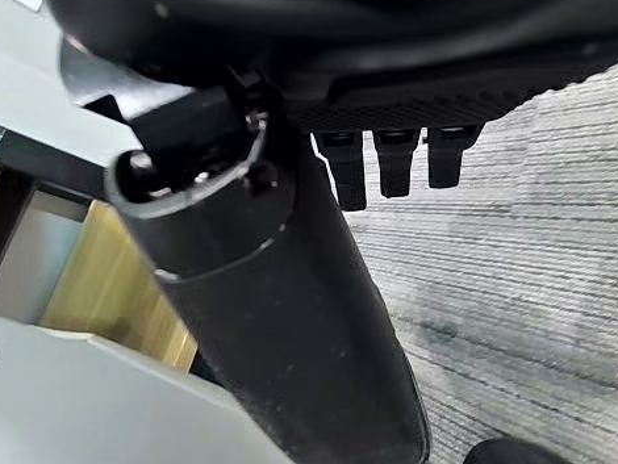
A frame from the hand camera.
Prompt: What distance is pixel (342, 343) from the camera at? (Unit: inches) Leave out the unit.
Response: 3

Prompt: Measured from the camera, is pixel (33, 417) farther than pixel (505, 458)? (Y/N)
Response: N

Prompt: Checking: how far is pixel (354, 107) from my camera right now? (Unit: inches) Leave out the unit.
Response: 2

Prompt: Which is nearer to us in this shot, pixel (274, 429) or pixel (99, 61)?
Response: pixel (99, 61)

